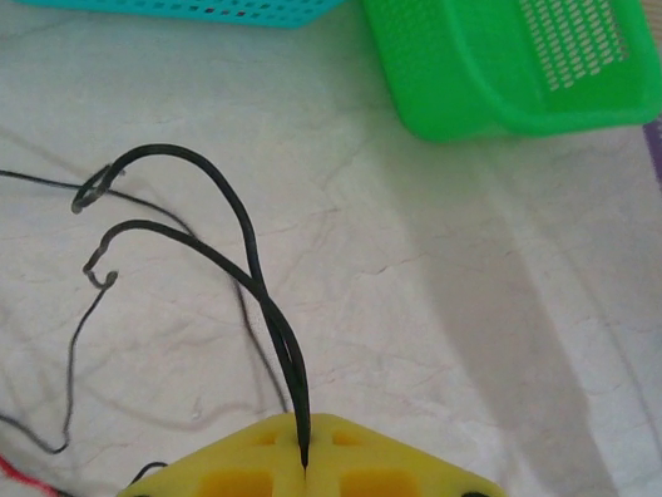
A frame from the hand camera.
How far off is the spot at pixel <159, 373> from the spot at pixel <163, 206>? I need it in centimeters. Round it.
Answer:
9 centimeters
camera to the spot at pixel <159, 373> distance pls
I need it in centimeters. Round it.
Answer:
25 centimeters
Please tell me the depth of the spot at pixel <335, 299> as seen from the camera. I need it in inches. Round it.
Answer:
13 inches
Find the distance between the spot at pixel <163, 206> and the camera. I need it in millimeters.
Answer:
276 millimeters
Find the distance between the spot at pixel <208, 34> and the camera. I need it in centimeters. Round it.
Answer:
32 centimeters
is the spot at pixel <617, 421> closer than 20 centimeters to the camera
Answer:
No
